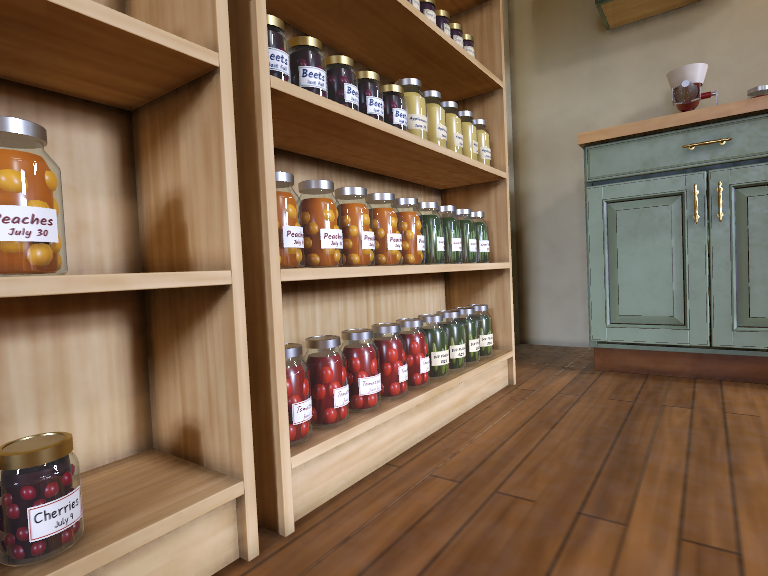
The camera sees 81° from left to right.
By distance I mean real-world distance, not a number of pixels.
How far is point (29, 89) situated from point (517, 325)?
6.967 feet

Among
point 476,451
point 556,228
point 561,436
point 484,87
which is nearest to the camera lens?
point 476,451

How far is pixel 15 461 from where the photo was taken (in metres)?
0.47

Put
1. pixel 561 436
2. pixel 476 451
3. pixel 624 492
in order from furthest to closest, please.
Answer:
pixel 561 436 → pixel 476 451 → pixel 624 492

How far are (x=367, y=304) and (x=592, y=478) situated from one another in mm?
697

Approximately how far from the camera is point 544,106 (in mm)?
2222

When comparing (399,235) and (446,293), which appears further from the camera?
(446,293)

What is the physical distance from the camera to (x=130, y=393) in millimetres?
761

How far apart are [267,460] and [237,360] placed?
19.2cm

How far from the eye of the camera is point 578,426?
1.13 meters

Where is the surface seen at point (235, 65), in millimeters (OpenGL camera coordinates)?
(-234, 351, -713)

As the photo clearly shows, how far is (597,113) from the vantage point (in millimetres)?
2088

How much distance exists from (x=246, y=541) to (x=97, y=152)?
642 millimetres

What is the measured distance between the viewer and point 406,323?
1.11 meters

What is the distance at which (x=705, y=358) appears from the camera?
1.50 meters

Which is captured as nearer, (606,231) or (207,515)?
(207,515)

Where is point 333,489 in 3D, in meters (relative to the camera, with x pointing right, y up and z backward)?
(-0.092, -0.368, -0.827)

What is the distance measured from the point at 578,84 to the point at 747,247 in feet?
3.78

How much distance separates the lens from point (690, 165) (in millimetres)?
1419

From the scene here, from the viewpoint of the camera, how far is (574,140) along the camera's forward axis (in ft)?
7.06

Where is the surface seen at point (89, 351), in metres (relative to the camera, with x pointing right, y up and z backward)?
(-0.463, -0.100, -0.712)

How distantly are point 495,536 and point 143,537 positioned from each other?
0.48 meters

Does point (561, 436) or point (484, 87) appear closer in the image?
point (561, 436)
